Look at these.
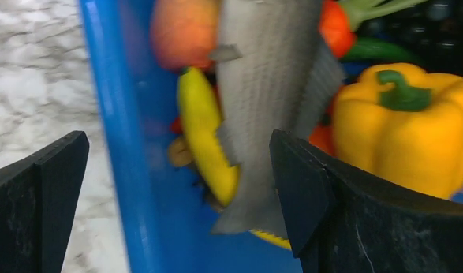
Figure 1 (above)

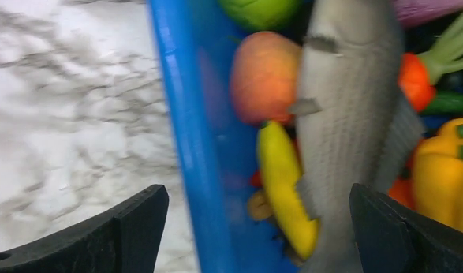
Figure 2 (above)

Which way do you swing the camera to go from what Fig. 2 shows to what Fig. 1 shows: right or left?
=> right
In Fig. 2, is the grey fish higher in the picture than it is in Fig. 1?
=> no
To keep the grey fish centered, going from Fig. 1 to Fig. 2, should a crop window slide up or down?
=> down
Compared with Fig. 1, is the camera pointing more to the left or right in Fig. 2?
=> left
